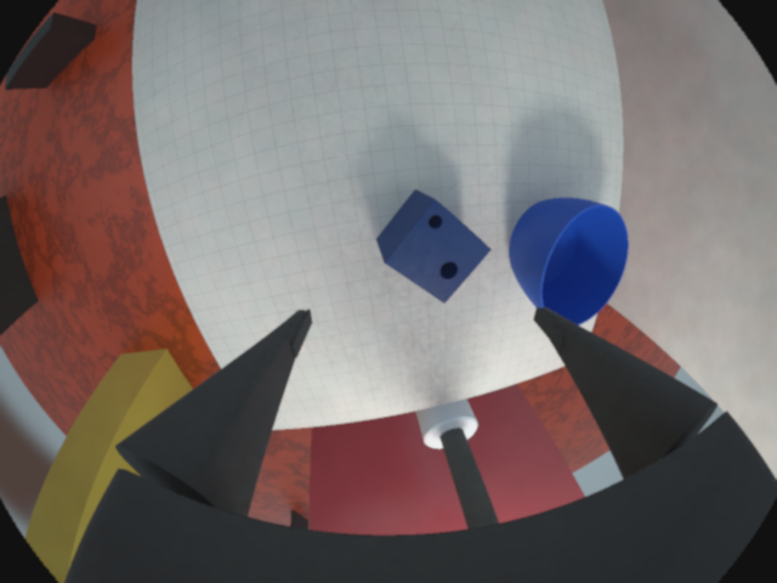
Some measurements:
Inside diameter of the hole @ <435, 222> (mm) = 10
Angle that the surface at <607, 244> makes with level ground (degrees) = 84
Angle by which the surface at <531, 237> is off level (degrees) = 83
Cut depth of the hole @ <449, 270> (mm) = 19
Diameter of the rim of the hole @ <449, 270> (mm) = 15
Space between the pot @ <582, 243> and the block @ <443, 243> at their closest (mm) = 45
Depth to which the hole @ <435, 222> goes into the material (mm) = 17
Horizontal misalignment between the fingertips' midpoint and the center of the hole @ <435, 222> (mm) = 35
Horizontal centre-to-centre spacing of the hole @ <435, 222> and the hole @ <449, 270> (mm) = 40
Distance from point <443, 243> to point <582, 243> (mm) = 208
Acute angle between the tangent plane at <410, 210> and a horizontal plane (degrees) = 90
